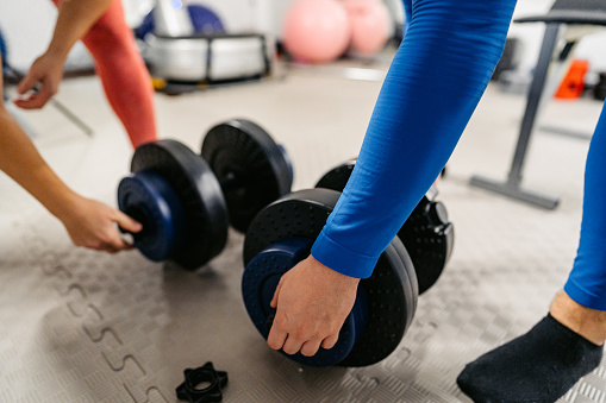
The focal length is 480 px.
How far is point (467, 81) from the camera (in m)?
0.40
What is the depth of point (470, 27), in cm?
38.7
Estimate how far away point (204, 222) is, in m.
0.71
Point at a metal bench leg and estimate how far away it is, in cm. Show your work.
Position in the image: (525, 133)
Edge pixels: (513, 197), (551, 24)
Size in pixels = √((551 − 513)² + (197 − 24)²) = 177 px
True size ≈ 39.6 cm
Distance from the camera = focal length × true size / size in pixels = 480 × 39.6 / 177 = 107.4 cm
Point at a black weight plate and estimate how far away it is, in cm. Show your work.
Position in the image: (376, 287)
Edge pixels: (274, 202), (406, 329)
Size in pixels = √((406 − 274)² + (329 − 202)²) = 183 px
True size ≈ 21.2 cm
Distance from the camera = focal length × true size / size in pixels = 480 × 21.2 / 183 = 55.6 cm
